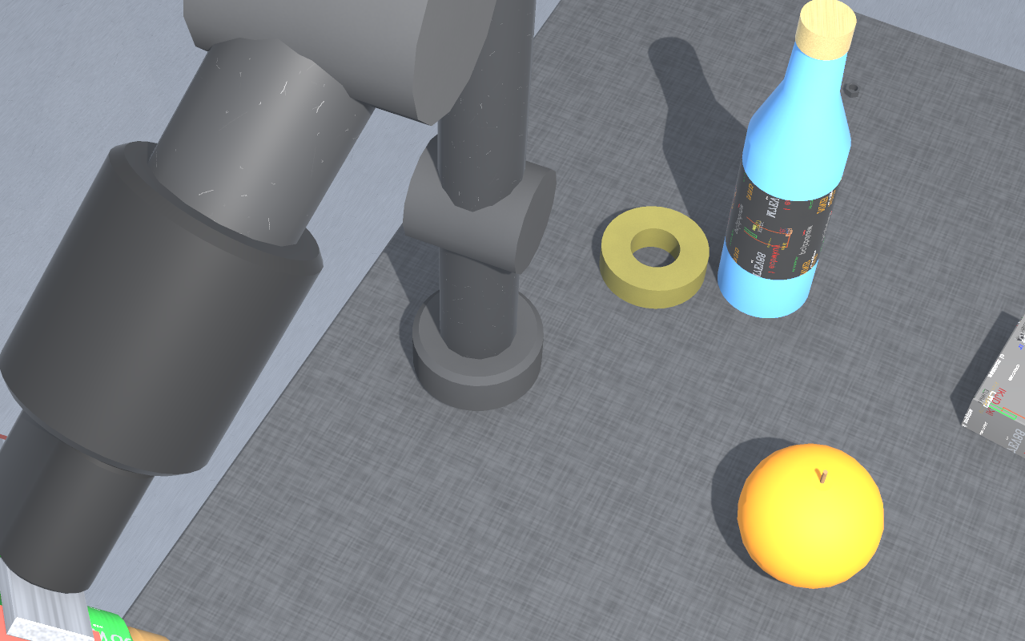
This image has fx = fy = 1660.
**What is the true 3D distance from pixel (416, 151) to the bottle seen at (790, 171) in millimetres?**
1351

**So how far away from us is pixel (651, 304) in this picture in millimetres?**
1056

**Not the pixel distance, the real one: how far is the nut seen at (852, 86) from pixel (958, 126) in millimetres?**
79

**Of the nut seen at (852, 86) and the bottle seen at (790, 171), is the latter farther from the camera? Yes or no?**
no

**How far does the camera sit from pixel (908, 253) in millimetres?**
1091

**Let me know the depth of pixel (416, 151). Answer in millimetres.**
2257

**Estimate the real-world distance between pixel (651, 304) and pixel (195, 98). Answer in millimetres.**
641

**Camera-wise, pixel (524, 285) or pixel (195, 98), which is closer?**
pixel (195, 98)

